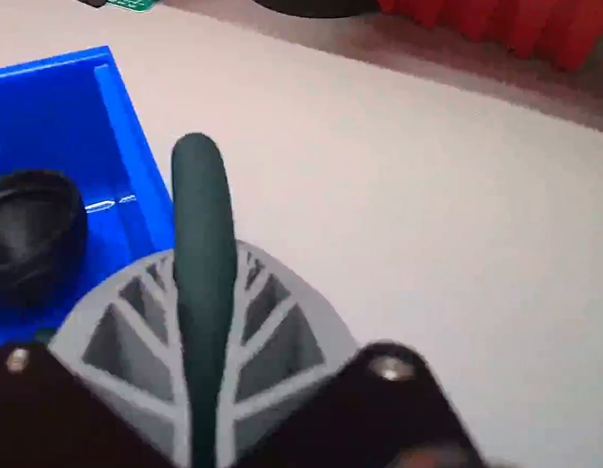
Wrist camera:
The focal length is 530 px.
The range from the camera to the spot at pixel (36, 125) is 0.183 m.
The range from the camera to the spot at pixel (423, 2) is 0.336 m.
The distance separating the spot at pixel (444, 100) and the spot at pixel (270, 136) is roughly 0.104 m.
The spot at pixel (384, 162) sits 0.259 m from the camera.
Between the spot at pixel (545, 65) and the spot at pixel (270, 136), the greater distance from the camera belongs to the spot at pixel (545, 65).
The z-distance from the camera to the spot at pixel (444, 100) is 0.297 m.
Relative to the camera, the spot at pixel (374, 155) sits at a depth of 0.263 m.
